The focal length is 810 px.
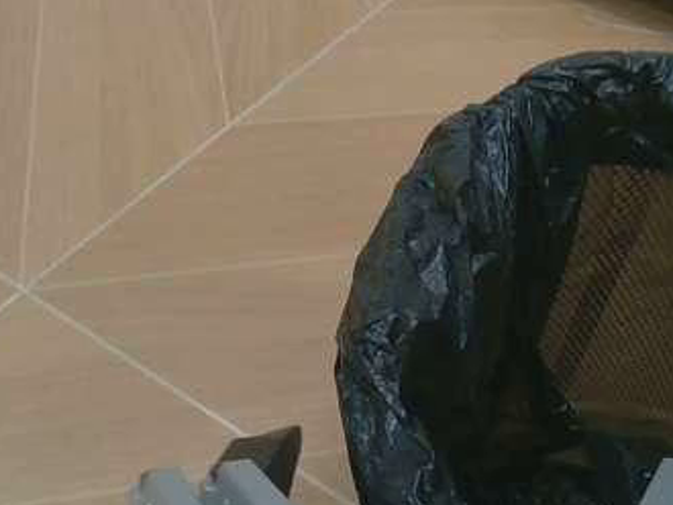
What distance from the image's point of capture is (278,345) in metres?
0.50

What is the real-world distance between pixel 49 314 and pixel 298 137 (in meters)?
0.23

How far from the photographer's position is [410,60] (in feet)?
2.30

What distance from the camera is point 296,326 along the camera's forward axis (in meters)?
0.51

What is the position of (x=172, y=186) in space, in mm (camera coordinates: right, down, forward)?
(-114, -46, 578)

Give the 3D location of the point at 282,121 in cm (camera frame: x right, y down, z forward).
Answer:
(-4.1, -10.2, 63.3)

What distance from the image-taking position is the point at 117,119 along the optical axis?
619 mm

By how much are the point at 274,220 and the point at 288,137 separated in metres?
0.09

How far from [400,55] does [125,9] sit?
0.24 metres

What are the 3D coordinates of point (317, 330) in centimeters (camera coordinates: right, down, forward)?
(-1.2, 4.9, 50.4)

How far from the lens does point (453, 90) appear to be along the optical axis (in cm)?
67.4

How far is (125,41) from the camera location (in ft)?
2.24

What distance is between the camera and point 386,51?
70.7 centimetres

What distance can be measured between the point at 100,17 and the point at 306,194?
0.27m

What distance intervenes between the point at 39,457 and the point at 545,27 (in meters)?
0.58

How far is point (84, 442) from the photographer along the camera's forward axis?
17.60 inches

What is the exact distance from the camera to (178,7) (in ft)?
2.37
